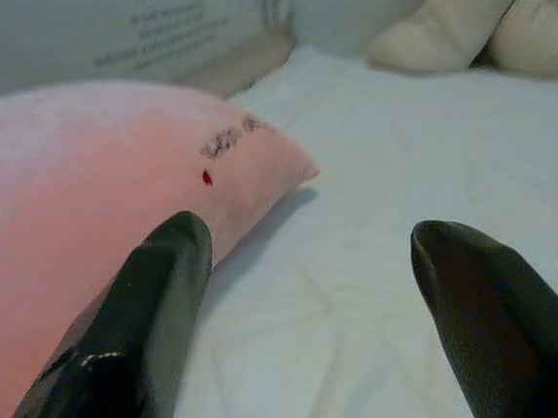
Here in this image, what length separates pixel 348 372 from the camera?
24.9 centimetres

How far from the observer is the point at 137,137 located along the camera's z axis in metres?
0.25

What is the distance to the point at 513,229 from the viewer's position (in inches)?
15.64

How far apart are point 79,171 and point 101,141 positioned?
0.03 meters

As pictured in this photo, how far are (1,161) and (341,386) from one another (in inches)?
8.90

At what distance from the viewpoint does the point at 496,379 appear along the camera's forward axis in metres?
0.07

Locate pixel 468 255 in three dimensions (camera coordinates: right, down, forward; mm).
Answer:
(38, 9, 79)

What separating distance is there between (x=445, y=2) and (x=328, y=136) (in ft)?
1.85

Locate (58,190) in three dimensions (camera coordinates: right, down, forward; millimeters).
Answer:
(-110, -9, 197)

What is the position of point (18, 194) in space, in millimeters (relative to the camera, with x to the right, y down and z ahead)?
(-125, -7, 190)

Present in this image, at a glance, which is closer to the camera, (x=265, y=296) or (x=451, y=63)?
(x=265, y=296)

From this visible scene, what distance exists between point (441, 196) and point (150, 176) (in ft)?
1.11

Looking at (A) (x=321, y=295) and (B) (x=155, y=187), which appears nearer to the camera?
(B) (x=155, y=187)

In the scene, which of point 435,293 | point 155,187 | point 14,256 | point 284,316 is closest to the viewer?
point 435,293

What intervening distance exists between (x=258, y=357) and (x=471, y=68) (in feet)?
3.00

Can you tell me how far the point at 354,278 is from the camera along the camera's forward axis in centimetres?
32.4

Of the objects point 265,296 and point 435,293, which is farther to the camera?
point 265,296

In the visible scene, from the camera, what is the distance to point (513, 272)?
71mm

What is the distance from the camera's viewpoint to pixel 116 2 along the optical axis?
1.707ft

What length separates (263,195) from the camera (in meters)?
0.30

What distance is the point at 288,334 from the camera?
0.27 meters

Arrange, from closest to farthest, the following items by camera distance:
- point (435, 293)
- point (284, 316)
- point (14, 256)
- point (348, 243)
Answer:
point (435, 293), point (14, 256), point (284, 316), point (348, 243)

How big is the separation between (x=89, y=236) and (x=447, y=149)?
499 millimetres
